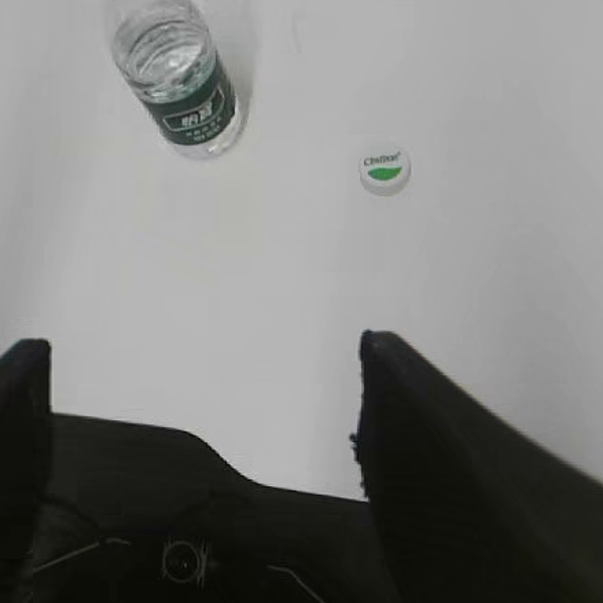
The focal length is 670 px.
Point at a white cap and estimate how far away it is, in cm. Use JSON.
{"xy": [383, 162], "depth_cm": 43.6}
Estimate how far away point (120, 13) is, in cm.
36.6
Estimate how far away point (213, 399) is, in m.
0.416
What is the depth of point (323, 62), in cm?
48.8
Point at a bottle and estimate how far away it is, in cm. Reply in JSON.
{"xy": [164, 52], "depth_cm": 38.5}
